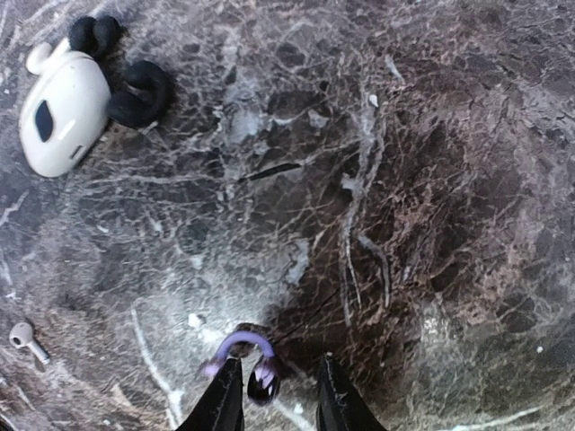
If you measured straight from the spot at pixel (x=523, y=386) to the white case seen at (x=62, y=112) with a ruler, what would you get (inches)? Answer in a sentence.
Measured in 3D, the distance from the spot at pixel (x=523, y=386) to the white case seen at (x=62, y=112) is 8.3 inches.
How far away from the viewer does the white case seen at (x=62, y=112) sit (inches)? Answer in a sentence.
From the look of it, the white case seen at (x=62, y=112) is 3.7 inches from the camera.
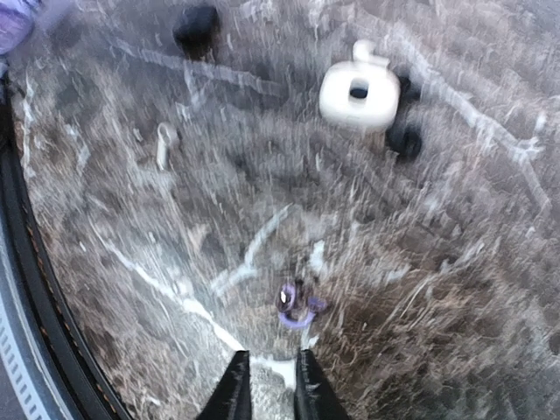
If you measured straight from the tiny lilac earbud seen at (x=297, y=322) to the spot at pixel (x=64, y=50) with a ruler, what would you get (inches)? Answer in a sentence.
Measured in 3D, the distance from the tiny lilac earbud seen at (x=297, y=322) to the spot at pixel (x=64, y=50) is 18.9 inches.
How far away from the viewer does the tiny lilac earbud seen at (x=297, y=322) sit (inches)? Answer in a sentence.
From the look of it, the tiny lilac earbud seen at (x=297, y=322) is 6.4 inches from the camera.
